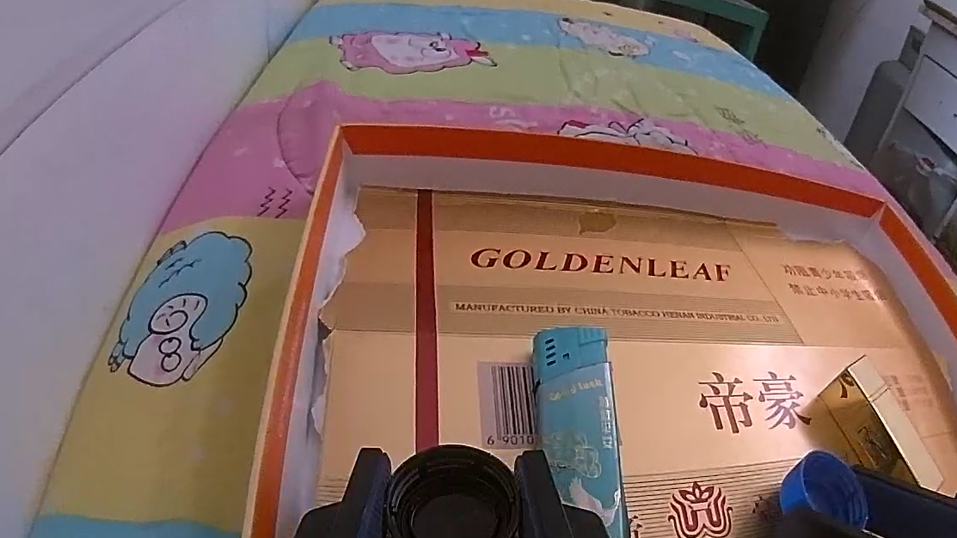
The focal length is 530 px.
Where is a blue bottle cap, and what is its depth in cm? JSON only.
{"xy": [821, 485], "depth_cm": 12.6}
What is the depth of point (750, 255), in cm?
21.9
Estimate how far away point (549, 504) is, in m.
0.098
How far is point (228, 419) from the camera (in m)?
0.142
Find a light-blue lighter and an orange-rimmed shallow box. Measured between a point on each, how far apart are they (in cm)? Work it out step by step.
Light-blue lighter: at (578, 427), depth ≈ 13.6 cm
Orange-rimmed shallow box: at (735, 287), depth ≈ 20.1 cm
Offset across the image ≈ 9.6 cm
Depth offset = 20.1 − 13.6 = 6.5 cm
Distance = √(offset across the image² + depth offset²) = √(9.6² + 6.5²) = 11.6 cm
